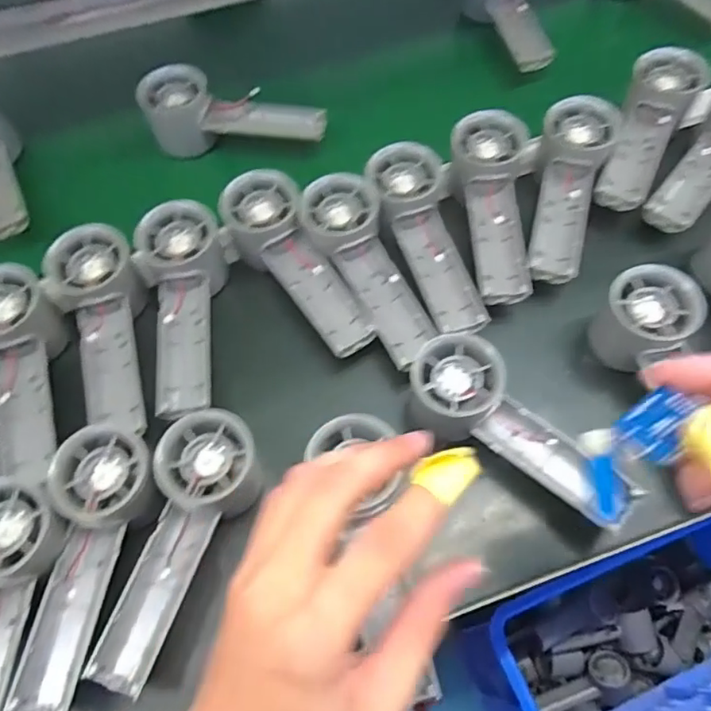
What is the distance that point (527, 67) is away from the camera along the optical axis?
0.541 meters

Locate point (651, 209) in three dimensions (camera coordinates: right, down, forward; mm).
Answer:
(231, -114, 448)

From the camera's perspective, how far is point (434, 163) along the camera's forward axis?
1.447 ft

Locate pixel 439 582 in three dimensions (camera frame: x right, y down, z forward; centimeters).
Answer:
(3.1, 8.5, 21.1)

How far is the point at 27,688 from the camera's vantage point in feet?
1.003

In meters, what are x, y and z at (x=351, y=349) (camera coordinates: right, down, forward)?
(-0.003, -0.004, 0.399)

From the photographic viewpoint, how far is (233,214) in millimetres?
427

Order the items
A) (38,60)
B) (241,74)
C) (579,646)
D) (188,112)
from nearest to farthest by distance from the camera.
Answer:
(188,112) → (579,646) → (38,60) → (241,74)

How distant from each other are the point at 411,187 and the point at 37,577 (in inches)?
14.30

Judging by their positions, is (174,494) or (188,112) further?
(188,112)

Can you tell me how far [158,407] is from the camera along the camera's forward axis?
377mm

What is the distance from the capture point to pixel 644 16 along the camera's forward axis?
0.630 metres

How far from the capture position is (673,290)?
1.259 feet

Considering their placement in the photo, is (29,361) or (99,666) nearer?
(99,666)

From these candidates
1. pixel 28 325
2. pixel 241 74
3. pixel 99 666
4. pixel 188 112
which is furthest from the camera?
pixel 241 74

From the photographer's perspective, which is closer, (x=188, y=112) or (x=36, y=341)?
(x=36, y=341)

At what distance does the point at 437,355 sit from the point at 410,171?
16.1 cm

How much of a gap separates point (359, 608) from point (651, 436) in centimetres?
12.4

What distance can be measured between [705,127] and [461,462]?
0.441 meters

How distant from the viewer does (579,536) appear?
14.41 inches

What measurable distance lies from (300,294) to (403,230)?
9.7 cm

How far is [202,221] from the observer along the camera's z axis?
418 mm

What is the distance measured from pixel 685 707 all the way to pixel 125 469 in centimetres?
61.7
